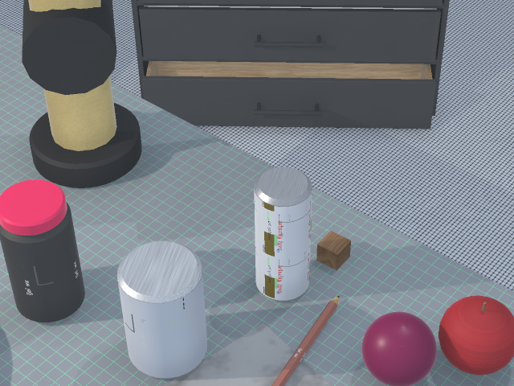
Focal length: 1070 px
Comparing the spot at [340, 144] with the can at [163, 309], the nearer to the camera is the can at [163, 309].
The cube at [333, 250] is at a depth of 42 inches.
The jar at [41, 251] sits 38 inches from the camera.
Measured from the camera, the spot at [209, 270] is 42 inches away.
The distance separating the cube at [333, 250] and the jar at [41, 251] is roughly 11 inches.
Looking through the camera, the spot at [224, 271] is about 42 inches away.
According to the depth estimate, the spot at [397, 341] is 36 inches from the camera.
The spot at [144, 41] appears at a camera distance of 88 inches.
